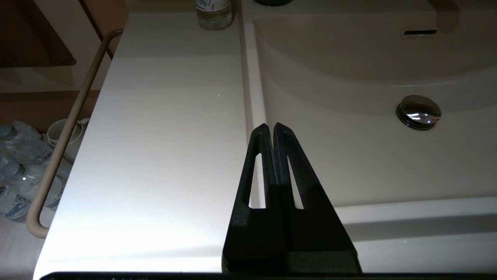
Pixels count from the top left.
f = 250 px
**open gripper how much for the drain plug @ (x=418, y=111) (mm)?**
69 mm, roughly.

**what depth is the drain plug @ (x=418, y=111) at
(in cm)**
Roughly 45.4 cm.

